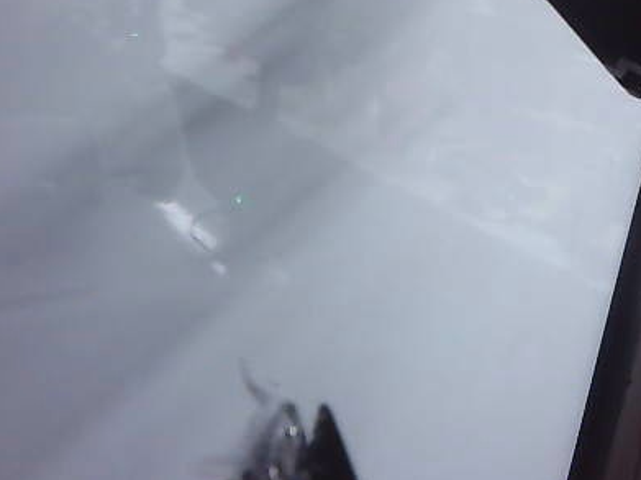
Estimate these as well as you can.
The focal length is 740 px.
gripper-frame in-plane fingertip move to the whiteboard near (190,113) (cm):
9.5 left; 10.9 down
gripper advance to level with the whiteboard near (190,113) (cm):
30.0
